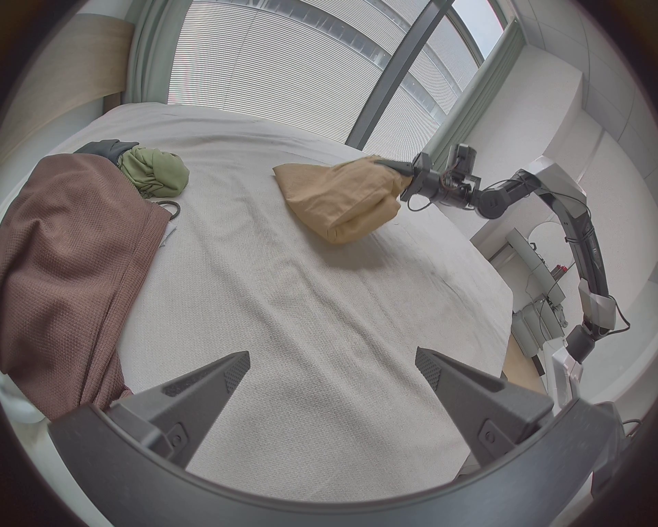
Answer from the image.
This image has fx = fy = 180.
the surface at [189, 324] camera depth - 4.9 in.
the surface at [182, 284] camera depth - 5.6 in.
the surface at [266, 112] camera depth - 35.1 in.
the surface at [172, 275] camera depth - 5.6 in.
the surface at [452, 127] camera depth - 48.6 in.
the surface at [198, 317] camera depth - 5.2 in.
